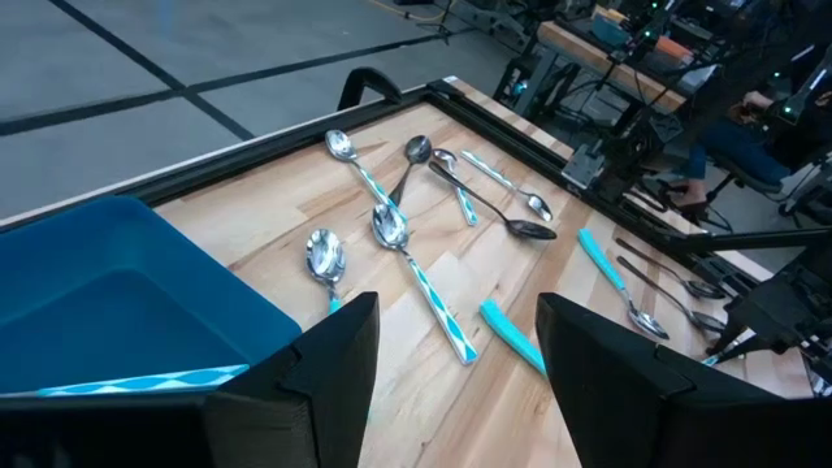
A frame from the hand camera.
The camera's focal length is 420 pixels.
Q1. Does the shiny silver spoon at column 325, row 252 have to be pushed rightward to align with the gripper, assuming the gripper remains in place? (Y/N)
A1. Y

Q2. Considering only the image, should the striped turquoise handle at column 463, row 349 be slid left or right to align with the gripper?
A2. Left

Q3. Is the striped turquoise handle at column 463, row 349 located up or down from the shiny silver spoon at column 325, row 252, as seen in the picture?
A3. Down

